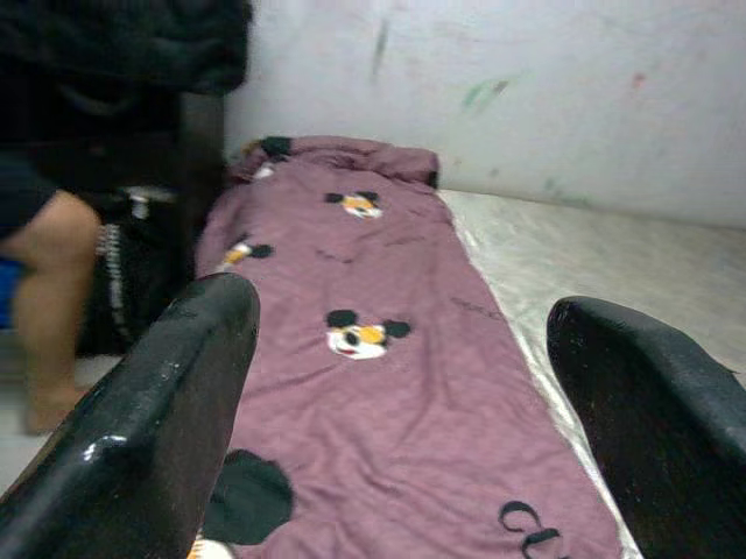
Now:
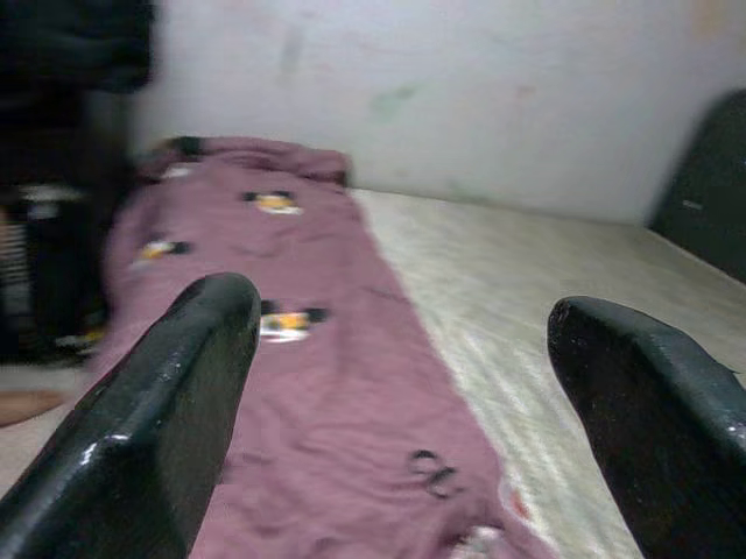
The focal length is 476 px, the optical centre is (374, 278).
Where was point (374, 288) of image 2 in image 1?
[463, 300]
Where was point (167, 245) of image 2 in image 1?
[247, 247]
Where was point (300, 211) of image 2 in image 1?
[385, 213]
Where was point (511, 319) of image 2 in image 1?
hidden
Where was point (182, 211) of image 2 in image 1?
[266, 212]
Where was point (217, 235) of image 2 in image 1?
[299, 239]
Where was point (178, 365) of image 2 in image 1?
on the gripper
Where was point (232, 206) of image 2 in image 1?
[316, 208]
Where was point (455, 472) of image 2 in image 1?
[557, 535]
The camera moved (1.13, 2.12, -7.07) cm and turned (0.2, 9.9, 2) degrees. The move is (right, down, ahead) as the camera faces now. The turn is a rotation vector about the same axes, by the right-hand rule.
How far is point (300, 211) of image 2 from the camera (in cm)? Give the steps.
Match in image 1: (385, 213)
Lens distortion: small
With the camera's turn undone = (385, 213) rotated by (-0.2, -9.9, -2) degrees = (300, 215)
Shift in y = 215 - 211 = 4 px, too small to triangulate
Estimated depth: about 117.0 cm
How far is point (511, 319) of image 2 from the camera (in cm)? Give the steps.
Match in image 1: hidden, so can't triangulate
Estimated depth: about 99.1 cm
